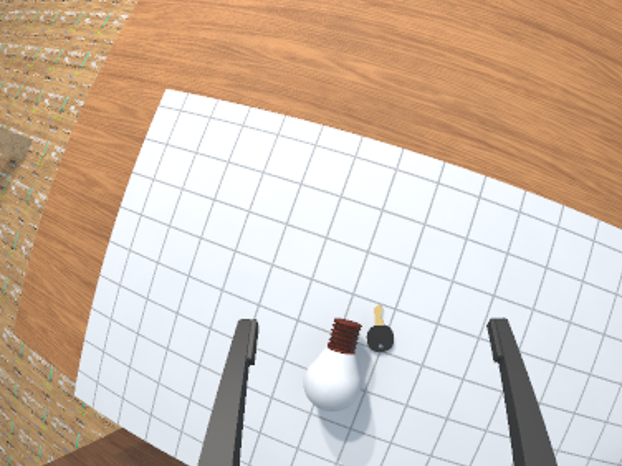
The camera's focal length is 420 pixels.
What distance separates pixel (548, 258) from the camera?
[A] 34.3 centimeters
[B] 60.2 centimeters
A
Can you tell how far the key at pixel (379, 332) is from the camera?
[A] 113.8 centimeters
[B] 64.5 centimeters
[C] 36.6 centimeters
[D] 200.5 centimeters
C
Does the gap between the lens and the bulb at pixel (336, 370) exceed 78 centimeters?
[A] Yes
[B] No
B
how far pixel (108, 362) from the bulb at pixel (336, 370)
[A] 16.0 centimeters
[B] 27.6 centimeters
B
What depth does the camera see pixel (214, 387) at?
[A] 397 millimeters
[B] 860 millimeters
A
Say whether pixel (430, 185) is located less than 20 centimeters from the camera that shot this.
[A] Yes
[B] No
B
